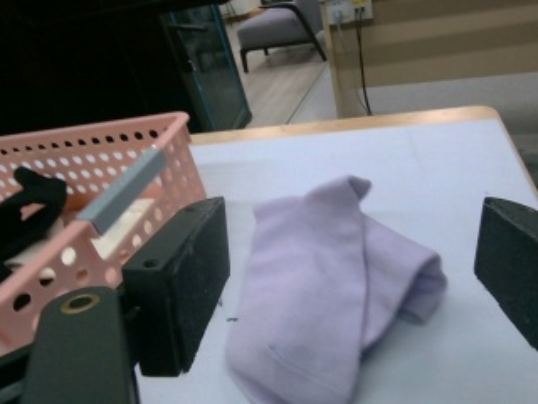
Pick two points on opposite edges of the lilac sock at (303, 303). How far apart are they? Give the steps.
Physical size ≈ 11.6 cm
Endpoints: (232, 378), (380, 224)
Apparent size = √((380 - 232)² + (378 - 224)²) = 214 px
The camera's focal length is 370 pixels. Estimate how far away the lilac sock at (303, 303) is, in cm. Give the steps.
Distance from the camera = focal length × physical size / apparent size = 370 × 11.6 / 214 = 20.1 cm
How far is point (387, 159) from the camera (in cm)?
34.4
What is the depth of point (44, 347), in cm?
5.4
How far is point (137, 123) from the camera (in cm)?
31.2
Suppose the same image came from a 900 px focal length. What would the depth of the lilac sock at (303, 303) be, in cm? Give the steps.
Distance from the camera = focal length × physical size / apparent size = 900 × 11.6 / 214 = 48.8 cm
